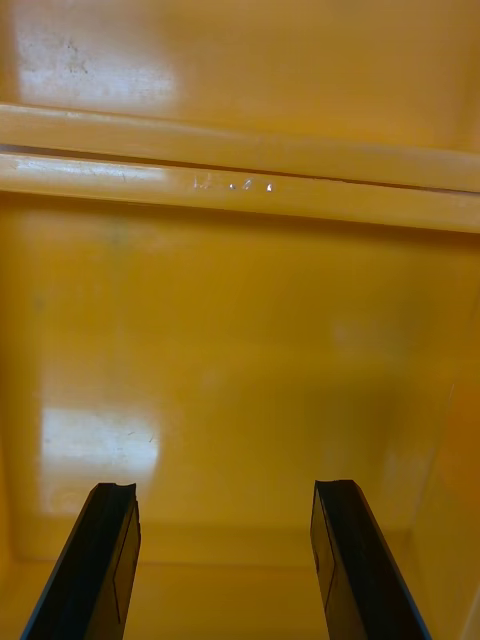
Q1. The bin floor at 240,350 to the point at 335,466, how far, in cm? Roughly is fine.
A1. Taking depth into account, the bin floor at 240,350 and the point at 335,466 are 11 centimeters apart.

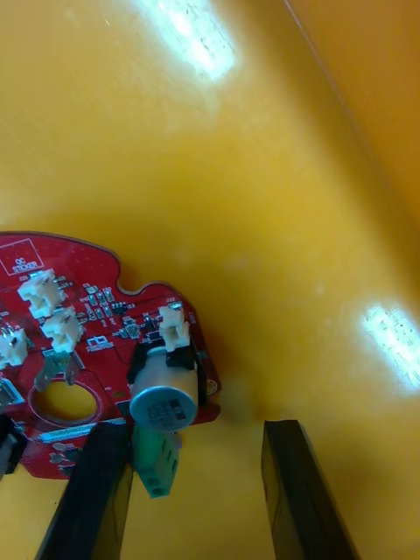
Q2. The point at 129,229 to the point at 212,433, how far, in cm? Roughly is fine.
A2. Taking depth into account, the point at 129,229 and the point at 212,433 are 7 centimeters apart.

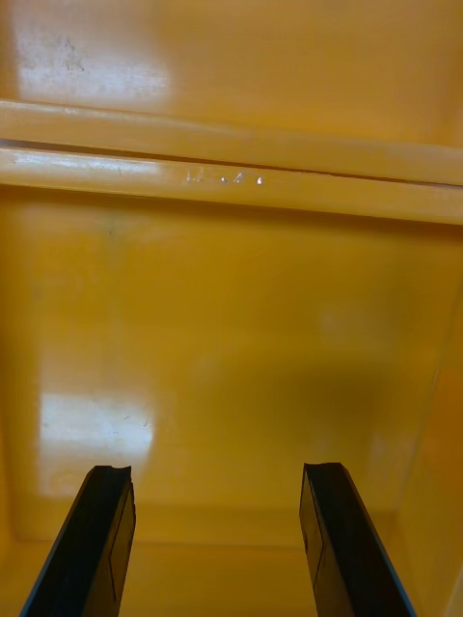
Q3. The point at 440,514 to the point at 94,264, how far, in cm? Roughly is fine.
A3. Taking depth into account, the point at 440,514 and the point at 94,264 are 28 centimeters apart.

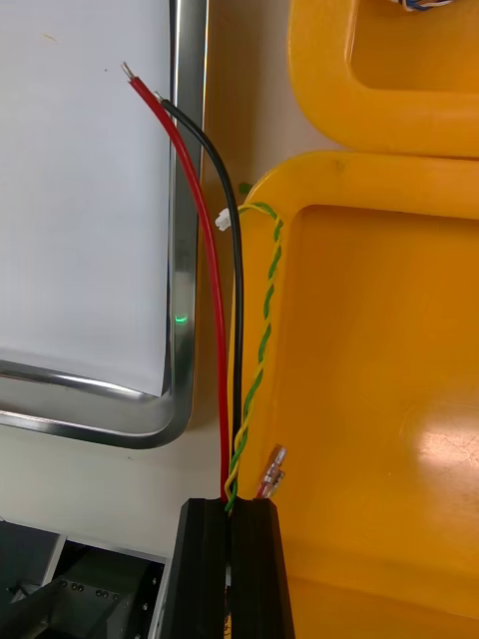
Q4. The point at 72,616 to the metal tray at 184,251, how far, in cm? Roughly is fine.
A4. Taking depth into account, the point at 72,616 and the metal tray at 184,251 are 54 centimeters apart.

